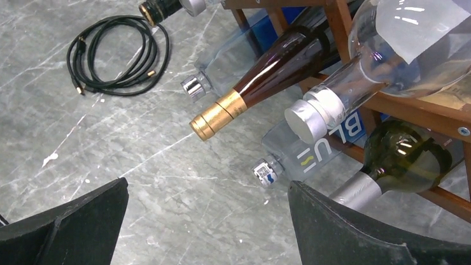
the dark wine bottle @ x=302, y=52 distance along gripper axis = 18.9 centimeters.
the wine rack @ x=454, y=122 forward separation from the jaw tips along the gripper's pointing direction = 6.0 centimeters.
